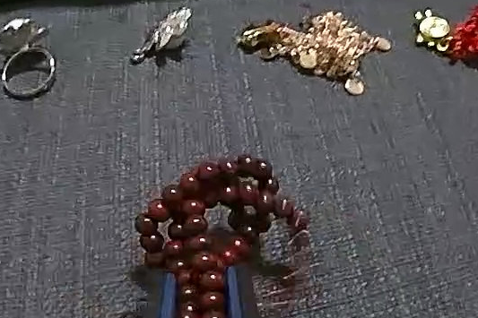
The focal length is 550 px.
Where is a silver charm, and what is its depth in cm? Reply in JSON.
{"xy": [172, 29], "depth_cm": 18.6}
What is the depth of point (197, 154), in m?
0.163
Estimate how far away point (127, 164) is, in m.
0.160
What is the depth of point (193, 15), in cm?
20.8
